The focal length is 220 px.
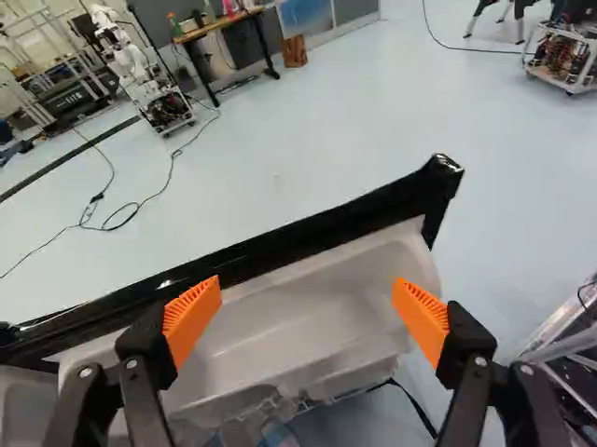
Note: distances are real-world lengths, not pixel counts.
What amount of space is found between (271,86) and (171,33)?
126.4 centimetres

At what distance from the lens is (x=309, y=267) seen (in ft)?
0.632

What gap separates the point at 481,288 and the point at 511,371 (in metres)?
0.968

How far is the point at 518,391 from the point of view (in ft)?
0.305

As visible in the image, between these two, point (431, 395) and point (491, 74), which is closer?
point (431, 395)

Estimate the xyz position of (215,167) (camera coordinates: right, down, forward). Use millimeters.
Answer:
(-791, -560, 1898)

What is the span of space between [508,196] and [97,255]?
254.4cm

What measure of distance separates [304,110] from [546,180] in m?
1.874

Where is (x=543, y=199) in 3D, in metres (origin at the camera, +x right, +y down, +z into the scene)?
(1.108, -0.155, 1.020)

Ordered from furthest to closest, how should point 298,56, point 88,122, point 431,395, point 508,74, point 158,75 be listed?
point 88,122
point 298,56
point 158,75
point 508,74
point 431,395

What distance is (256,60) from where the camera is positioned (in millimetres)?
3037

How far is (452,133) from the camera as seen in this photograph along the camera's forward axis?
145.4 centimetres

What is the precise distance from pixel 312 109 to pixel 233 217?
1387mm

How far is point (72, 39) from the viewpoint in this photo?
12.420 feet

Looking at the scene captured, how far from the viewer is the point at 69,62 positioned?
3810 mm

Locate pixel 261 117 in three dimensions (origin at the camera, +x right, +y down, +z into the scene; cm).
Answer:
(-47.0, -117.9, 227.4)

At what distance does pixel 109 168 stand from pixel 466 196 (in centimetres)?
329.5

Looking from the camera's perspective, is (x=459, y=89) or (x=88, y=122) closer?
(x=459, y=89)

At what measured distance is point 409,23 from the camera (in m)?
3.069

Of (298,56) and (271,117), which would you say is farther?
(298,56)

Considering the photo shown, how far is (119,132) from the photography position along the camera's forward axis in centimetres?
306.1

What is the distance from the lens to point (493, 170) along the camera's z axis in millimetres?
1191

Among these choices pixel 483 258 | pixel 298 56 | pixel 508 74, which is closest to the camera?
pixel 483 258
